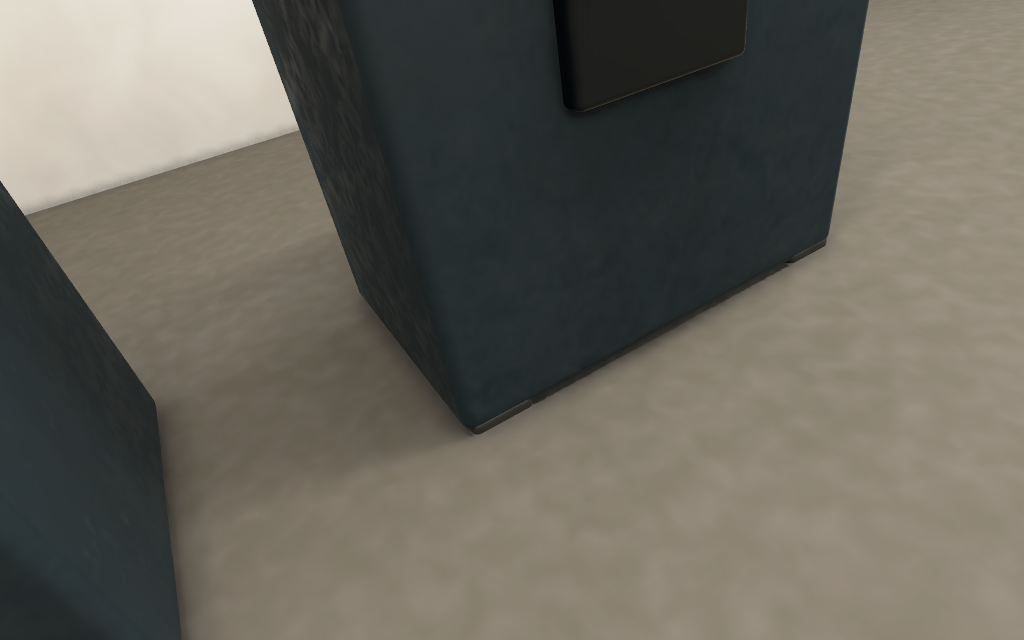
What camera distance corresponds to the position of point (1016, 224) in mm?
1049

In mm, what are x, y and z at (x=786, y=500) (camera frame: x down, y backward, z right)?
(208, -685, 316)

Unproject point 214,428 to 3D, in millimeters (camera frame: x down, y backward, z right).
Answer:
(172, -945, -473)

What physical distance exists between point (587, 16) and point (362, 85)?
23.9cm

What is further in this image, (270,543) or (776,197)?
(776,197)

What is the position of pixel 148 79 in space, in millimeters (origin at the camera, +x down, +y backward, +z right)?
(-798, -1973, -1206)

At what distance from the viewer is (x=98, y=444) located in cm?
67.3

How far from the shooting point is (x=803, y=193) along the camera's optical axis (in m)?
0.98

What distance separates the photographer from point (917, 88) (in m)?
1.63

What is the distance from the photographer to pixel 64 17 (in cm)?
180.1

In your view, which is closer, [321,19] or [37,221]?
[321,19]

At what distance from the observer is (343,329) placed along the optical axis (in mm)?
1117

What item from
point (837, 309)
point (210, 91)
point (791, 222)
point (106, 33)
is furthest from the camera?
point (210, 91)

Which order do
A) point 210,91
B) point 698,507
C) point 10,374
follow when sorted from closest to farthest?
point 10,374 < point 698,507 < point 210,91

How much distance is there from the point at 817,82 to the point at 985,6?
1.98m

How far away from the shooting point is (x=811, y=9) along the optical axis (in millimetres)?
806

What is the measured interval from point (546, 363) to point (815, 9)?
1.993ft

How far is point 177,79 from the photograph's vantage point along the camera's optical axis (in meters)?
2.01

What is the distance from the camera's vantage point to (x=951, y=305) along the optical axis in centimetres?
90.7

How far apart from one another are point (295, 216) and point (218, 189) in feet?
1.51

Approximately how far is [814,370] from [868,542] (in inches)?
10.76

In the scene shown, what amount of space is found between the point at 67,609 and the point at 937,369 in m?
1.01

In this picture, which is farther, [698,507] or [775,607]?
[698,507]
